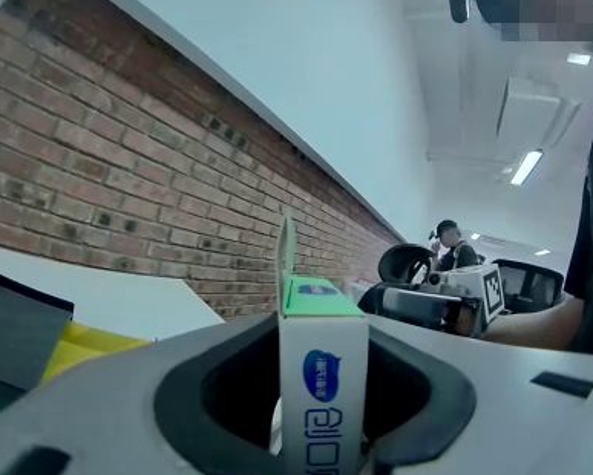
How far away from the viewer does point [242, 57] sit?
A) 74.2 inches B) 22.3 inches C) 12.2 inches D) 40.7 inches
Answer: B)
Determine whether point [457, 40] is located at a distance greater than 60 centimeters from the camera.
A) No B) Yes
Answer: B)
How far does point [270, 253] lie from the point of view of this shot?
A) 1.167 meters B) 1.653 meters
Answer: A)
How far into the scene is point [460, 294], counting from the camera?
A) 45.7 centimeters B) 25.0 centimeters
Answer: B)
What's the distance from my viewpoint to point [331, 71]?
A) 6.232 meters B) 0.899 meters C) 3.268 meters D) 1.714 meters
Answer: B)
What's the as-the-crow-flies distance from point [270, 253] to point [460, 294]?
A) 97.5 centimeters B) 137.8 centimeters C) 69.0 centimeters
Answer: A)
